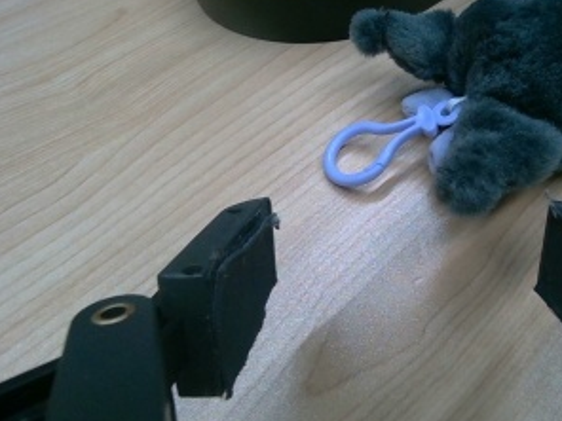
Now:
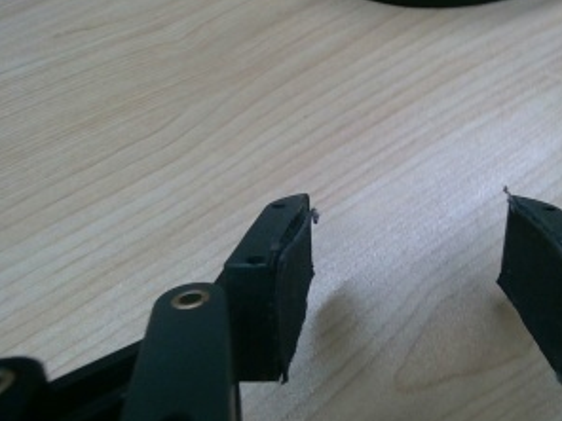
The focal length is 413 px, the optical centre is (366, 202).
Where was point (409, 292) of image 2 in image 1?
[314, 304]
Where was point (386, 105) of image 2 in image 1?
[281, 134]
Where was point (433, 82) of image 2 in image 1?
[323, 109]
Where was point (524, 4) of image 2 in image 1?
hidden
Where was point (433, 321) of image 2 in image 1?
[338, 326]
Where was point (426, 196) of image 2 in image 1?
[323, 213]
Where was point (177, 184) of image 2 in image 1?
[77, 234]
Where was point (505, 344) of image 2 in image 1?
[403, 335]
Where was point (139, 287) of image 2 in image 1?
[41, 343]
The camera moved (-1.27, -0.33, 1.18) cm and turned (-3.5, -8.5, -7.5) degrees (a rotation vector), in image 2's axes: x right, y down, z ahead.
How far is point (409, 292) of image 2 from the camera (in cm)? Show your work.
Same point in image 1: (314, 304)
Lens distortion: small
Corrected for the turn = (314, 304) rotated by (3.5, 8.5, 7.5) degrees = (365, 273)
Shift in x = 365 - 409 = -44 px
Pixels from centre = 365 - 366 = -1 px
Depth = (focal length * move right - pixels from centre * move ahead) / shift = (413 * (-1.27) - (-1) * 1.18) / (-44) = (-524.51 - (-1.18)) / (-44) = -523.33 / (-44) = 11.9 cm
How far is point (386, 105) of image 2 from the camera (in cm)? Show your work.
Same point in image 1: (281, 134)
Lens distortion: small
Corrected for the turn = (281, 134) rotated by (3.5, 8.5, 7.5) degrees = (354, 103)
Shift in x = 354 - 386 = -32 px
Pixels from centre = 354 - 366 = -12 px
Depth = (focal length * move right - pixels from centre * move ahead) / shift = (413 * (-1.27) - (-12) * 1.18) / (-32) = (-524.51 - (-14.16)) / (-32) = -510.35 / (-32) = 15.9 cm
